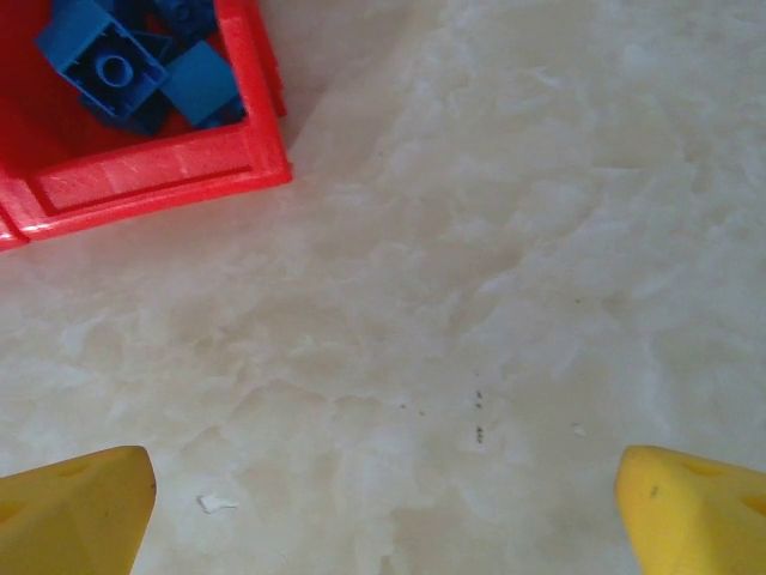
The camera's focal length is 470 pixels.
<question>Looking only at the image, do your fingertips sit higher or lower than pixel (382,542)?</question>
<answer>higher</answer>
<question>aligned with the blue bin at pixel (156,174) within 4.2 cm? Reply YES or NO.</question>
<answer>NO</answer>
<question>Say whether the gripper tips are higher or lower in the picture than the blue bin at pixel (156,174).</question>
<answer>lower</answer>
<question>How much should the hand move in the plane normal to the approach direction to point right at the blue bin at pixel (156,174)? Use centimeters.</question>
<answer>left by 10 cm and up by 3 cm</answer>
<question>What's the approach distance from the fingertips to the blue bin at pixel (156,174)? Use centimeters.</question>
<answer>~13 cm</answer>
